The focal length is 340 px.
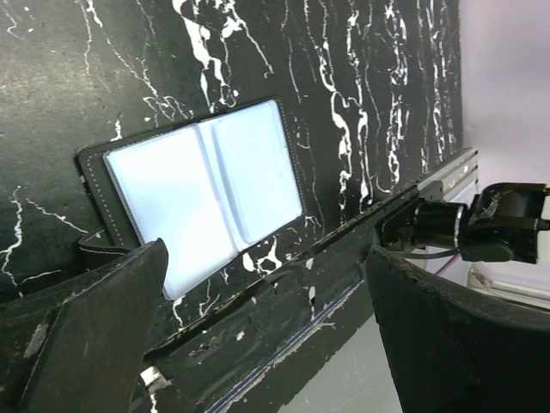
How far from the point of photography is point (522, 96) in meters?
0.559

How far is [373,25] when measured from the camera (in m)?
0.365

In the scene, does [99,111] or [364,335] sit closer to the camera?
[99,111]

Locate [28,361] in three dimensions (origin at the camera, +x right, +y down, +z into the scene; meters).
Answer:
(-0.047, 0.030, 0.065)

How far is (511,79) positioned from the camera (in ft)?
1.833

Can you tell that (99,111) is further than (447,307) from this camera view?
Yes

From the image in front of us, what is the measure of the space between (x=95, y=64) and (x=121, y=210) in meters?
0.079

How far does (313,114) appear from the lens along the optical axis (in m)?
0.305

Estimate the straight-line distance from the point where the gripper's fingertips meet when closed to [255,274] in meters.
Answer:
0.126

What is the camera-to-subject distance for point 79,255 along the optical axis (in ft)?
0.587

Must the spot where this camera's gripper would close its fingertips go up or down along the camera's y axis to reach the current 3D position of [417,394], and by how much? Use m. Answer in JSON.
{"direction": "down", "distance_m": 0.035}

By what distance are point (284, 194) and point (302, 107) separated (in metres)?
0.082

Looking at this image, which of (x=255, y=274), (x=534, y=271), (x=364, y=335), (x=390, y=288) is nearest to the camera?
(x=390, y=288)

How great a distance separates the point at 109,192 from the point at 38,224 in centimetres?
3.7

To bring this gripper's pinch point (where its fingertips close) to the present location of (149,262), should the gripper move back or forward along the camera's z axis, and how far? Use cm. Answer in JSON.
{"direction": "back", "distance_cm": 2.0}

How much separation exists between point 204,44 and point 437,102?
0.417 metres

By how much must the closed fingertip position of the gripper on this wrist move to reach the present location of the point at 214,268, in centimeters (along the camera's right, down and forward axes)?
(-3.5, 2.1, 7.7)

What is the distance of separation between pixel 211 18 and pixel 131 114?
0.090 metres

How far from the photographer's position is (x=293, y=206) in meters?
0.280

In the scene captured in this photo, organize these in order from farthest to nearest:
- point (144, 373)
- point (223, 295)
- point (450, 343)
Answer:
point (223, 295) > point (144, 373) > point (450, 343)

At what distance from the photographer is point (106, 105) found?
0.182 m

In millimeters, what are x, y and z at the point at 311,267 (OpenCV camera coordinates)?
(41, 56, 325)

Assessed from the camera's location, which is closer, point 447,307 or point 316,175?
point 447,307

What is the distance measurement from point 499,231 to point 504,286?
0.396 metres

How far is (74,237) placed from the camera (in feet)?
0.579

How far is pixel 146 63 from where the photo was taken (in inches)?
7.72

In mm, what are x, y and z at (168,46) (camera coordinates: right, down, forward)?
(-62, -100, 205)
